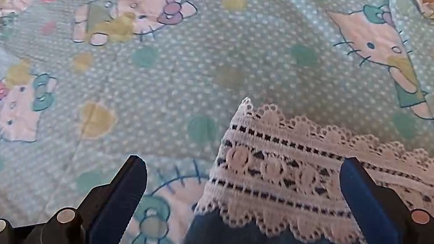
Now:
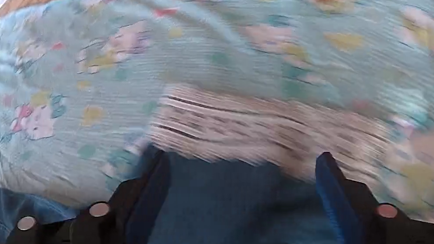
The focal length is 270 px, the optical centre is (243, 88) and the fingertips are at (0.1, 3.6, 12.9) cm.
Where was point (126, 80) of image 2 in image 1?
[153, 67]
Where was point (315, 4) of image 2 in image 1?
[419, 5]
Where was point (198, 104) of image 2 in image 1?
[292, 144]
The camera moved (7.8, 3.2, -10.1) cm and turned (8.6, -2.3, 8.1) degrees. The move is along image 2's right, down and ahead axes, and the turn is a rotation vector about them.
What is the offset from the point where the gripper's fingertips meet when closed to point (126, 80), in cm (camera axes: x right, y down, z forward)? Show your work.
In image 1: (153, 67)
Lens distortion: small
Without the rotation = (153, 67) rotated by (-8.6, 2.3, -8.1) degrees = (165, 120)
Parallax in y = 120 - 80 = 40 px
Pixels from centre = 120 - 88 = 32 px
Depth = (focal length · move down - pixels from centre · move ahead) / parallax = (270 · 3.2 - 32 · (-10.1)) / 40 = (864 - (-323.2)) / 40 = 1187.2 / 40 = 29.7 cm
Right of the camera ≈ -13.8 cm
Down from the camera ≈ -1.0 cm
Offset = (right, down, depth) - fingertips = (-13.8, -1.0, 29.7) - (0.1, 3.6, 12.9) = (-13.9, -4.6, 16.8) cm
Between the fingers? no
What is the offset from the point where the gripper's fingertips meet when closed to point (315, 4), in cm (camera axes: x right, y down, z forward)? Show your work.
In image 1: (419, 5)
Lens distortion: too large to triangulate
Depth by eye ≈ 31.4 cm
Right of the camera ≈ 8.9 cm
Down from the camera ≈ -10.4 cm
Offset = (right, down, depth) - fingertips = (8.9, -10.4, 31.4) - (0.1, 3.6, 12.9) = (8.8, -14.0, 18.5) cm
Between the fingers? no
